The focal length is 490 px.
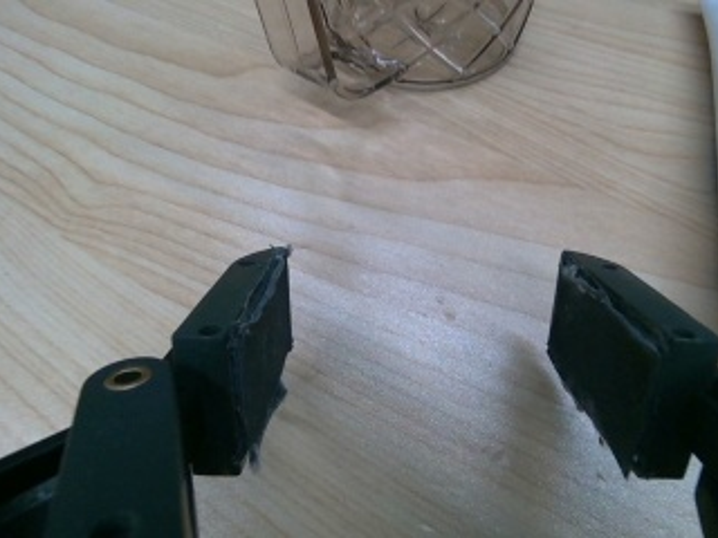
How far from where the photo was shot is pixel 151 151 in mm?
150

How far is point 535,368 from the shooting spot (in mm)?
110

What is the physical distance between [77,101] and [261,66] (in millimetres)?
61

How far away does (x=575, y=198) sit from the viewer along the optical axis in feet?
0.436

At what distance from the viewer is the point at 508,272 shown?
0.122m

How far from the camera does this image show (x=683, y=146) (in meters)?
0.140

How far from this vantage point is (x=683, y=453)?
0.227 feet

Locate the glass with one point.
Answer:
(396, 39)

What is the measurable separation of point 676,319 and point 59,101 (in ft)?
0.602

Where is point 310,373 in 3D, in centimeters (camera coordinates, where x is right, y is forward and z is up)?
(-1.1, 11.2, -2.4)

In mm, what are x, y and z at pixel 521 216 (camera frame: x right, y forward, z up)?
(44, 131, 14)

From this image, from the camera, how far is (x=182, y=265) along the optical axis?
0.129 meters

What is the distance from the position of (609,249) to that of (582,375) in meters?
0.053

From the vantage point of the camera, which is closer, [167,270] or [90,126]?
[167,270]

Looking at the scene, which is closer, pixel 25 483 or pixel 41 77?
pixel 25 483

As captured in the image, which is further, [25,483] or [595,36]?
[595,36]

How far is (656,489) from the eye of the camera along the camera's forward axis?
9.5 cm

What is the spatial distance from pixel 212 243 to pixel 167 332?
2.6 cm
